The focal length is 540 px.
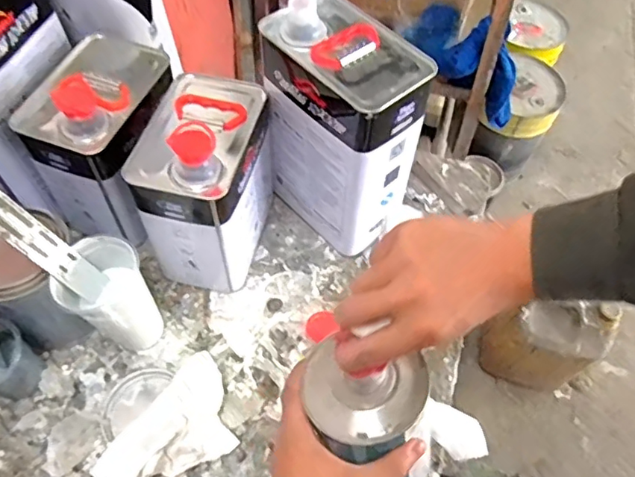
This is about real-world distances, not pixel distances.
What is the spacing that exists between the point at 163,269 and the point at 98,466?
0.23m

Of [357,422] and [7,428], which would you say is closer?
[357,422]

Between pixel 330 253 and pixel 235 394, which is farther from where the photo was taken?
pixel 330 253

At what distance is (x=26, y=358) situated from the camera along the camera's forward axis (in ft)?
1.90

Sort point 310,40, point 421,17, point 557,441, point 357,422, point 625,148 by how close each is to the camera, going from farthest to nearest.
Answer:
point 625,148
point 557,441
point 421,17
point 310,40
point 357,422

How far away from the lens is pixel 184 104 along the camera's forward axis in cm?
58.5

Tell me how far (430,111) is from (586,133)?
76.6cm

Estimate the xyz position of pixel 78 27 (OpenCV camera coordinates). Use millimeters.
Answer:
(-278, -246, 645)

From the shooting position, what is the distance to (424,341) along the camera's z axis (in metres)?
0.33

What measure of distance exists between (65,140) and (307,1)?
285 millimetres

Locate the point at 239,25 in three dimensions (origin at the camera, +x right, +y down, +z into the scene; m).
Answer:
(-0.147, -0.408, 1.042)

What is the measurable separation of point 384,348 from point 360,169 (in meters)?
0.26

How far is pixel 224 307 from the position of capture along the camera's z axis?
26.10 inches

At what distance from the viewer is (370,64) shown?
523mm

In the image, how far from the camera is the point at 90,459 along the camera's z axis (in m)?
0.57

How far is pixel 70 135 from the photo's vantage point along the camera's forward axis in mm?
563

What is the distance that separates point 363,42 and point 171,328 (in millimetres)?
388

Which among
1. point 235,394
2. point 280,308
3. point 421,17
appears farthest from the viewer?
point 421,17

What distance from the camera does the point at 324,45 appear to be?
0.54m

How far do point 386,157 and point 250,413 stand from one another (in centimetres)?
31.1

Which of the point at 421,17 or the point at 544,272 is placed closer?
the point at 544,272

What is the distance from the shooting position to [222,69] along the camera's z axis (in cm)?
107.4

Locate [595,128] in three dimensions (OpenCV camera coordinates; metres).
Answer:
(0.994, -0.392, 1.890)
